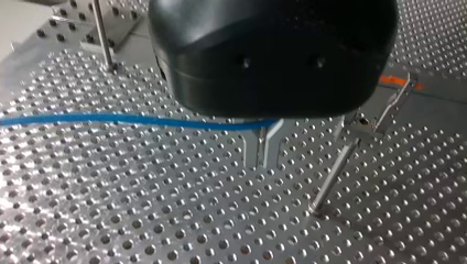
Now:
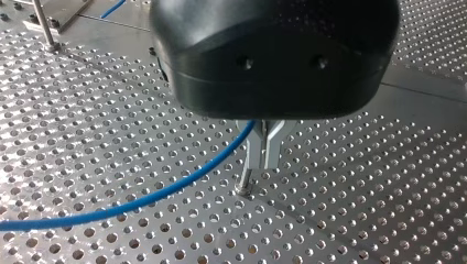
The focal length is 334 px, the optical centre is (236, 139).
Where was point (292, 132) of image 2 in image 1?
[355, 150]
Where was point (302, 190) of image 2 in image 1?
[376, 210]
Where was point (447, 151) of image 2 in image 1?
out of view
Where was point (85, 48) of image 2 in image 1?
[142, 68]
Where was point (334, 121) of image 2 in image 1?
[395, 137]
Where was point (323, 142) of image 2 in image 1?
[388, 159]
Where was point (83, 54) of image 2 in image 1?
[140, 74]
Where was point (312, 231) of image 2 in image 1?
[392, 252]
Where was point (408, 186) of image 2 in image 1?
out of view
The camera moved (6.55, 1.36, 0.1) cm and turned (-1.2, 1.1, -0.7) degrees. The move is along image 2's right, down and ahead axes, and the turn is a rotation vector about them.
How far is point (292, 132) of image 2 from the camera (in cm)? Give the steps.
Match in image 1: (355, 150)
Lens distortion: small
Corrected for the turn = (355, 150) rotated by (1.2, -1.1, 0.7) degrees = (348, 144)
Shift in x = 348 - 292 = 56 px
Pixels from centre = 348 - 236 = 112 px
Depth = (focal length * move right - pixels from centre * move ahead) / shift = (334 * 6.55 - 112 * 0.1) / 56 = (2187.7 - 11.2) / 56 = 2176.5 / 56 = 38.9 cm
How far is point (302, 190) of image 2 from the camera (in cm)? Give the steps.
Match in image 1: (376, 210)
Lens distortion: small
Corrected for the turn = (376, 210) rotated by (1.2, -1.1, 0.7) degrees = (367, 204)
Shift in x = 367 - 302 = 65 px
Pixels from centre = 367 - 236 = 131 px
Depth = (focal length * move right - pixels from centre * move ahead) / shift = (334 * 6.55 - 131 * 0.1) / 65 = (2187.7 - 13.1) / 65 = 2174.6 / 65 = 33.5 cm
